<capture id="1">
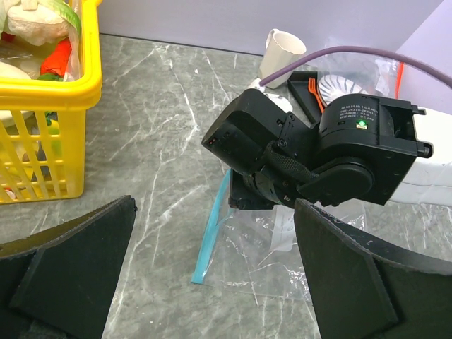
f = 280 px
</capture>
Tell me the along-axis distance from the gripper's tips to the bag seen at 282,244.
12.3cm or so.
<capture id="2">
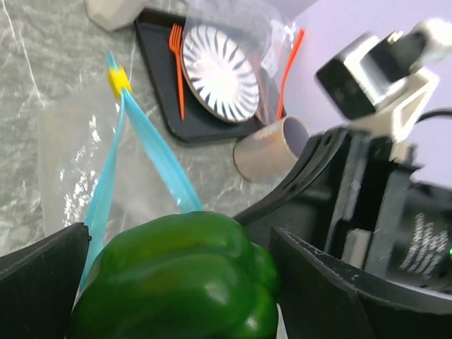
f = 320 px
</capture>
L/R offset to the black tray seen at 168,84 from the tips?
Roughly 3.8cm to the left for the black tray seen at 168,84.
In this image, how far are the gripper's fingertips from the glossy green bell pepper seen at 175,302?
I estimate 6.0cm.
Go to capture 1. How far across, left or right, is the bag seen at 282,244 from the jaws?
Just about 10.2cm to the right.
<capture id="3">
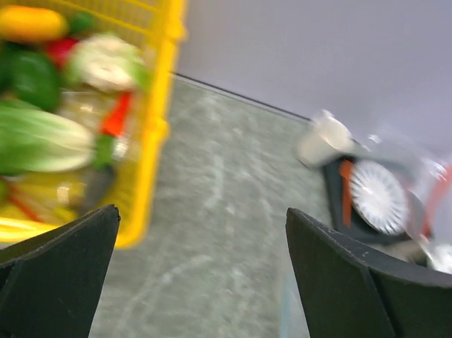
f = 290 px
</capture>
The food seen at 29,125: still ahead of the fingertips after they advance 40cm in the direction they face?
nope
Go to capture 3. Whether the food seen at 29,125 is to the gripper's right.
nope
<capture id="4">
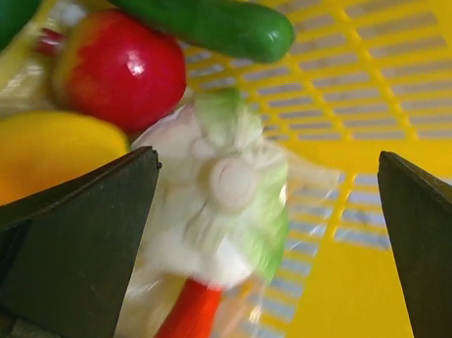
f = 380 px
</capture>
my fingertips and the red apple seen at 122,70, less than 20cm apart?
yep
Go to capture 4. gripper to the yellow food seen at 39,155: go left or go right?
Hmm, left.
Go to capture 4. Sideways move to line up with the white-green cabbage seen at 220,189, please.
Best guess: 3.1cm to the left.
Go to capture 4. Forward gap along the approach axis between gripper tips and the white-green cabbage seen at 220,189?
Around 2.8cm to go.
